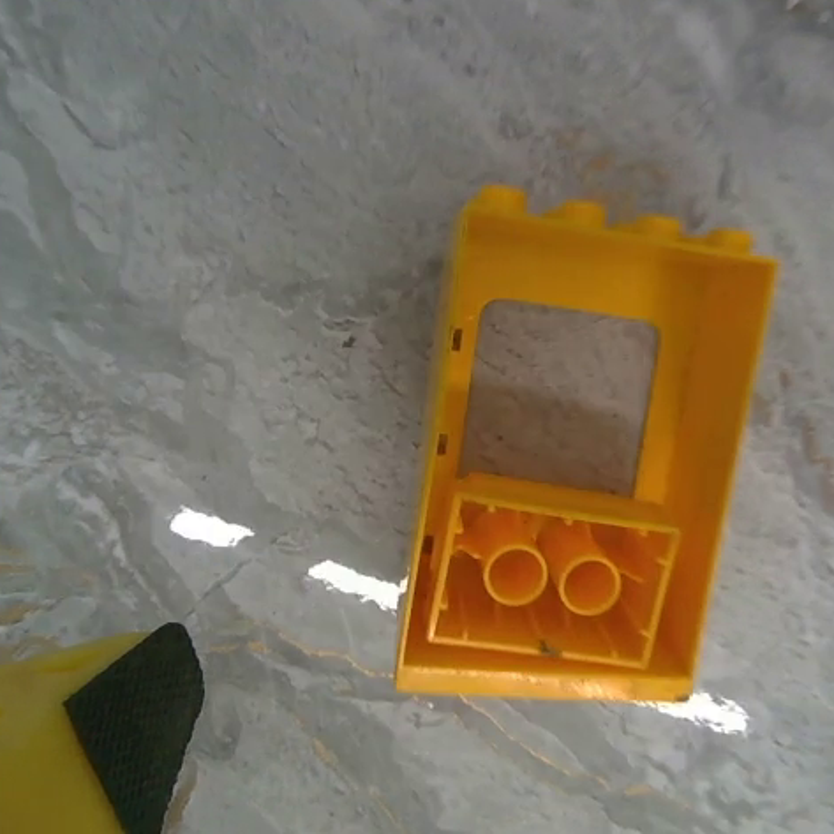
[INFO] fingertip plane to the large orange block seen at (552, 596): 5.1 centimetres.
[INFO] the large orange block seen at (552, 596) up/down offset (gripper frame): 3.1 centimetres down.
